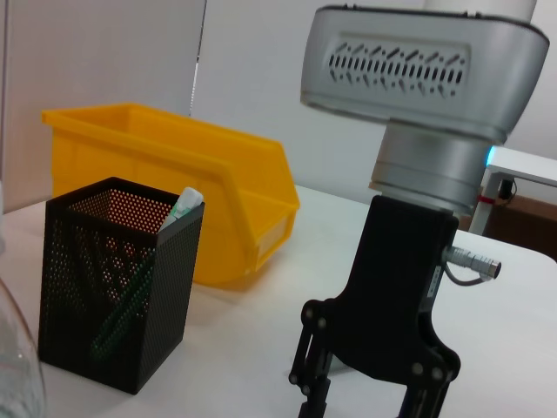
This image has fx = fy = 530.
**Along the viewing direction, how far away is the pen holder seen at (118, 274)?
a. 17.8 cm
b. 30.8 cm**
b

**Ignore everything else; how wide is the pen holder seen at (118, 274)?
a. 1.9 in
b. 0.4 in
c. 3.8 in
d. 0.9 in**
c

